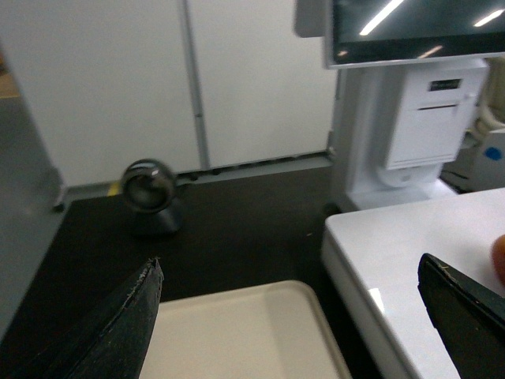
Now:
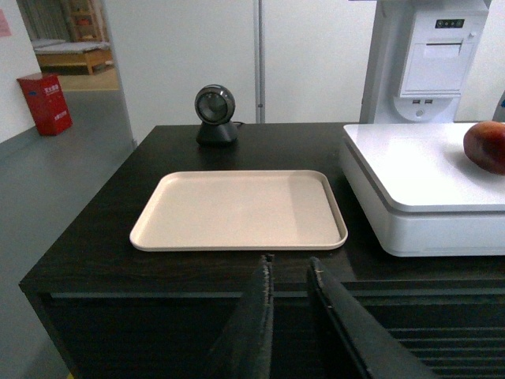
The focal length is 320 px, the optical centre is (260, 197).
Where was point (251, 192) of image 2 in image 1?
[219, 335]
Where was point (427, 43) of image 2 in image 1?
[418, 109]
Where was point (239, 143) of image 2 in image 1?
[188, 224]
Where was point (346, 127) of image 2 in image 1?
[330, 221]
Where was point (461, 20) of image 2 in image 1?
[457, 81]
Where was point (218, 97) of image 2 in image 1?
[153, 180]
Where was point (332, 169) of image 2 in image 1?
[312, 266]
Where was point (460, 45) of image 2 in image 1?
[455, 107]
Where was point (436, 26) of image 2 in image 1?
[429, 89]
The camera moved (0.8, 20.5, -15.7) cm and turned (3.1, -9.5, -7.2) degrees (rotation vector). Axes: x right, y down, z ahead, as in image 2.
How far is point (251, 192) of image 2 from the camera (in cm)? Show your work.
Match in image 1: (219, 335)
Lens distortion: small
Corrected for the turn = (219, 335) rotated by (-3.1, 9.5, 7.2) degrees = (254, 351)
Disparity in y = 351 - 192 = 159 px
Pixels from centre = 351 - 197 = 154 px
Depth = (focal length × move down - pixels from centre × move ahead) / disparity = (320 × 20.5 - 154 × (-15.7)) / 159 = (6560 - (-2417.8)) / 159 = 8977.8 / 159 = 56.5 cm
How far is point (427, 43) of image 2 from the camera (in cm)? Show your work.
Match in image 1: (418, 109)
Lens distortion: small
Corrected for the turn = (418, 109) rotated by (-3.1, 9.5, 7.2) degrees = (498, 145)
Disparity in y = 145 - 43 = 102 px
Pixels from centre = 145 - 197 = -52 px
Depth = (focal length × move down - pixels from centre × move ahead) / disparity = (320 × 20.5 - (-52) × (-15.7)) / 102 = (6560 - 816.4) / 102 = 5743.6 / 102 = 56.3 cm
